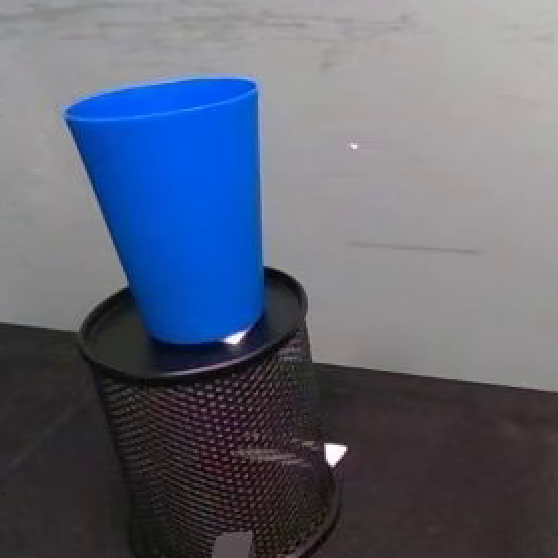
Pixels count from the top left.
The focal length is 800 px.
<question>What's the depth of the blue cup in this frame? Answer in cm. A rough figure will do. Number only.</question>
<answer>24</answer>
<question>Please work out how wide the blue cup is. Answer in cm. A rough figure will do. Number only.</question>
<answer>5</answer>
<question>From end to end, how long is the blue cup? Answer in cm. A rough figure will do. Number only.</question>
<answer>9</answer>
